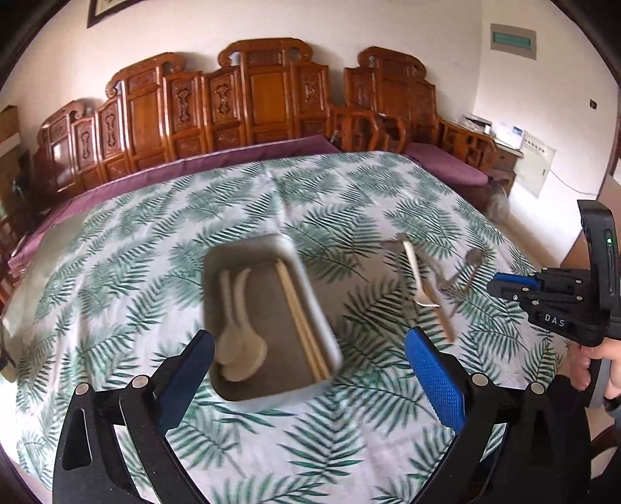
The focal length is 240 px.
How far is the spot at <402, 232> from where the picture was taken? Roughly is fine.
42 centimetres
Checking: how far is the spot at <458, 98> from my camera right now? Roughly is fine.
128 centimetres
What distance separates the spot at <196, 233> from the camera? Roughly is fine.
41 centimetres
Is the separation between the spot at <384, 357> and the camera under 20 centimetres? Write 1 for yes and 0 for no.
0
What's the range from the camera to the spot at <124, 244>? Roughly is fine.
39 centimetres
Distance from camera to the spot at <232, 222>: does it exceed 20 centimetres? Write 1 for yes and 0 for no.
1
